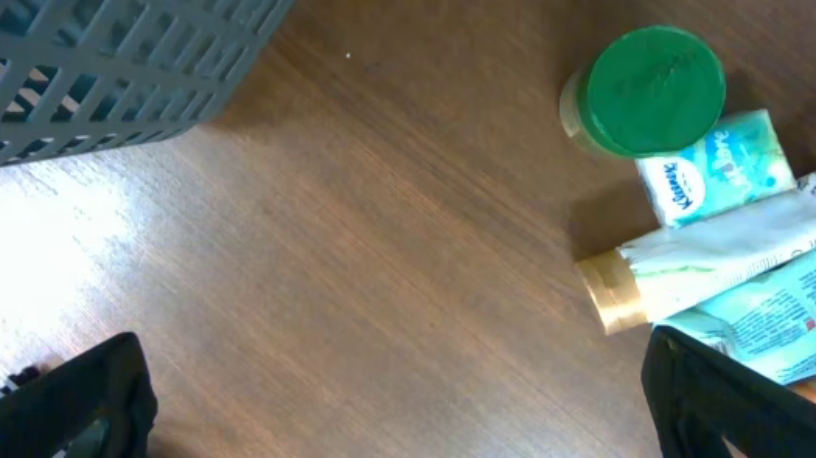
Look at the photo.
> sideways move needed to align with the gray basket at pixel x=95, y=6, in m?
0.114 left
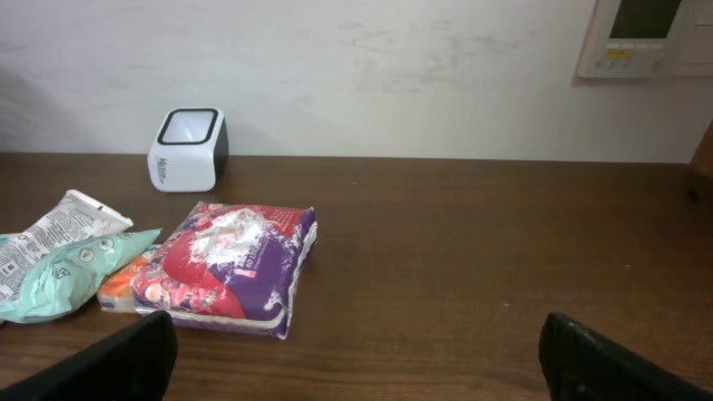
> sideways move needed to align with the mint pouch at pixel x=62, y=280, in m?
0.236 left
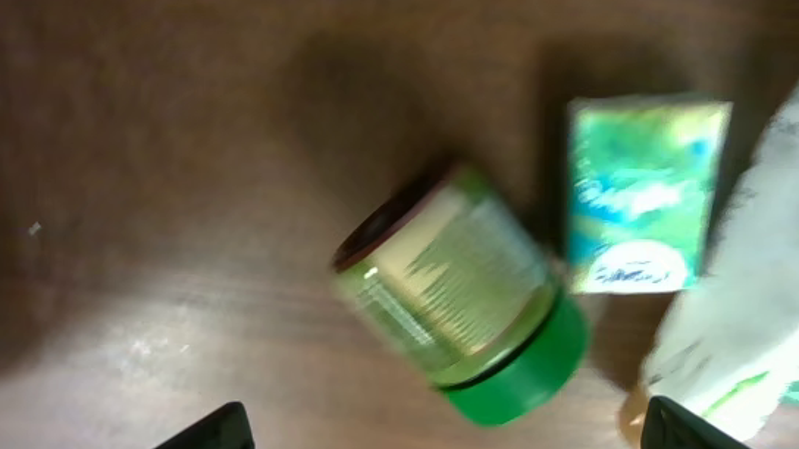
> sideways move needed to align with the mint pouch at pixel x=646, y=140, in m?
0.068 right
